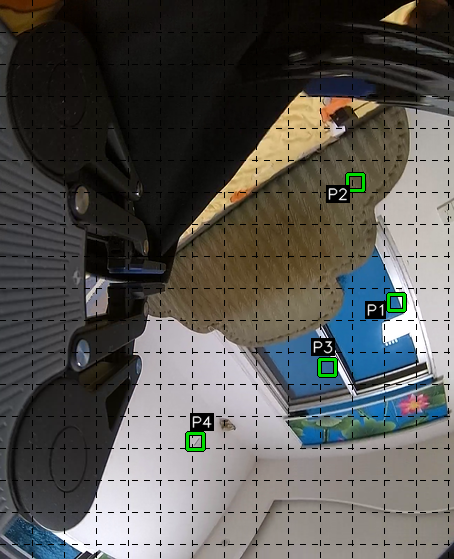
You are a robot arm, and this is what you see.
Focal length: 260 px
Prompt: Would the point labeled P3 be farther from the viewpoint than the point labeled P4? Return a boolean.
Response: false

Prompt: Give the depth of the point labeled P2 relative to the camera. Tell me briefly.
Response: The camera is 95.4 centimeters from the point labeled P2.

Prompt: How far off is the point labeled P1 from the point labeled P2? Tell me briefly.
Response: That's roughly 67.8 centimeters.

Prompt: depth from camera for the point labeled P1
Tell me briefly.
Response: About 115.5 centimeters.

